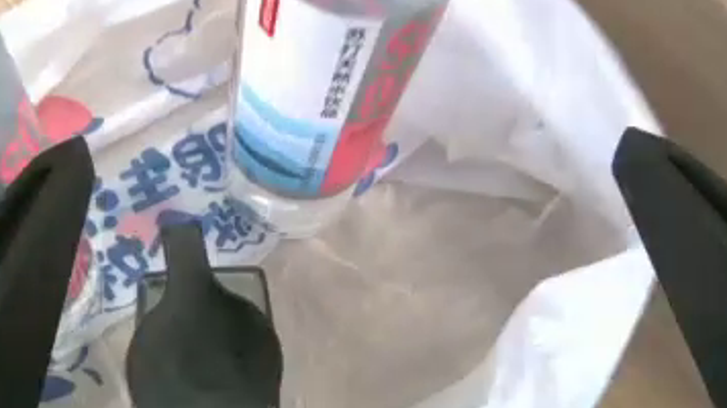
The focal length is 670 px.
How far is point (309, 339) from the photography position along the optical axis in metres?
0.278

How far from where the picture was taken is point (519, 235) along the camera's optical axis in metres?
0.315

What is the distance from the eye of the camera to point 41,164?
104mm

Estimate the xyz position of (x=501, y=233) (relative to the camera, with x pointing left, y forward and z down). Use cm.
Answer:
(-6.2, 31.4, 1.3)

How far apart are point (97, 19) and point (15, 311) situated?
0.221m

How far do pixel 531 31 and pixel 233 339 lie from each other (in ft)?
0.539

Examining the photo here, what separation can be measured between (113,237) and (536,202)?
0.630 ft

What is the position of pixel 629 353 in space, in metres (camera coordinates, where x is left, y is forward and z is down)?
(-0.118, 0.311, 0.067)

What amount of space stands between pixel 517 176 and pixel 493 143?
0.085 ft

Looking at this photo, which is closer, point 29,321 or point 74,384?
point 29,321

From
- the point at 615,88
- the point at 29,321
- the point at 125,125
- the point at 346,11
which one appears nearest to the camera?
the point at 29,321

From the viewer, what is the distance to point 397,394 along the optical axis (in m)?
0.278

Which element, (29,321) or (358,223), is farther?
(358,223)

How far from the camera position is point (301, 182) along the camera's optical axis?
239 mm

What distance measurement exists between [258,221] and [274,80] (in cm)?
10.9

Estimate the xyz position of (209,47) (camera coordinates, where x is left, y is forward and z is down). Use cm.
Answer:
(7.3, 30.7, -7.4)

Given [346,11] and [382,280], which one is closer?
[346,11]

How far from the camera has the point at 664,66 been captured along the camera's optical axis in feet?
1.293

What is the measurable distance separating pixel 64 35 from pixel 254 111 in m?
0.117

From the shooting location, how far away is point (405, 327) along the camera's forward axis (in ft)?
0.948

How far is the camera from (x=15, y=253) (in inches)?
3.43

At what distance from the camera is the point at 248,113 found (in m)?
0.216

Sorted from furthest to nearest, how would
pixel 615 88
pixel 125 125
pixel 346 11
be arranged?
pixel 125 125 → pixel 615 88 → pixel 346 11
